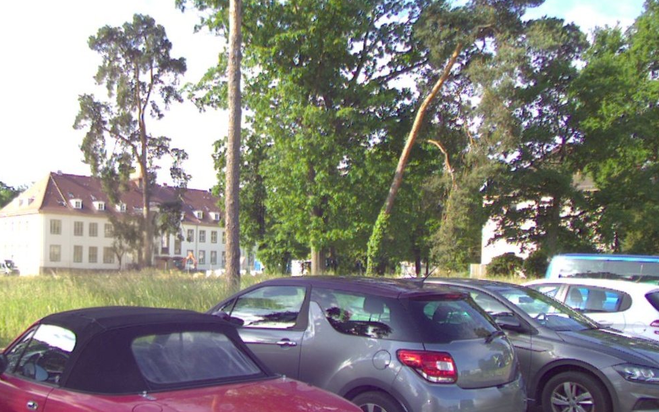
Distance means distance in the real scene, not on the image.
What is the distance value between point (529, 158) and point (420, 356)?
5233 cm

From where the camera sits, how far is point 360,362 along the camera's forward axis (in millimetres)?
5335

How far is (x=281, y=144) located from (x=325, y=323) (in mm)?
42638

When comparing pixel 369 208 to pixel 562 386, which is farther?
pixel 369 208

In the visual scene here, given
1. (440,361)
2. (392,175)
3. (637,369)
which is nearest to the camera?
(440,361)

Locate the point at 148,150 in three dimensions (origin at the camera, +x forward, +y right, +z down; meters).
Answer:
(55.65, -15.25, -4.59)

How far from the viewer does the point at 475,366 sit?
17.3 ft

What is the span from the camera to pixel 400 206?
4723cm

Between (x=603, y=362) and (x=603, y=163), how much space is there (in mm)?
56293

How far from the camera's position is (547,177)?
2023 inches

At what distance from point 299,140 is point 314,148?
657 cm

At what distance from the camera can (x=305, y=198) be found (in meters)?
49.6

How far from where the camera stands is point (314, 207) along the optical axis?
46.8 m

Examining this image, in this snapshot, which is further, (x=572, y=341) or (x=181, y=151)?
(x=181, y=151)

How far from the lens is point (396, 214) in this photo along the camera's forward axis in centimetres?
4608

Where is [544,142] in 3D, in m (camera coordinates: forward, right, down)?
(59.16, 16.77, -4.66)

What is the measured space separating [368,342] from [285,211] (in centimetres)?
4146

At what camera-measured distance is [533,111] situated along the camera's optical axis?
195ft

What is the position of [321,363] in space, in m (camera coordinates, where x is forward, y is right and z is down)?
(5.57, -0.07, 1.26)

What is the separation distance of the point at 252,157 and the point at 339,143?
1129 inches

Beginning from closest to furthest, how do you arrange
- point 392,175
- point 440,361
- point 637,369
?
point 440,361 → point 637,369 → point 392,175

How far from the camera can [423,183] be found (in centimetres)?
4466

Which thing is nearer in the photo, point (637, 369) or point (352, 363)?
point (352, 363)
